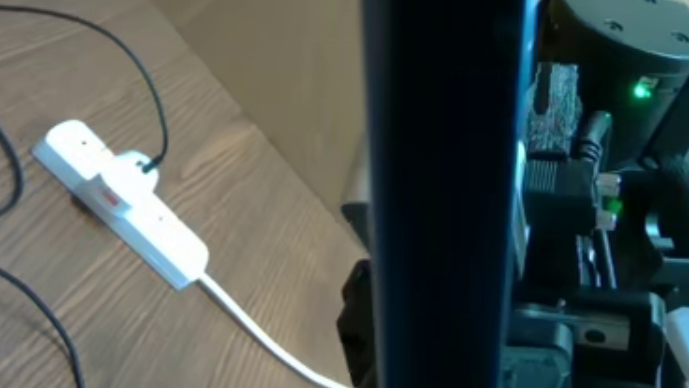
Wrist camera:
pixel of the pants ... No pants in view.
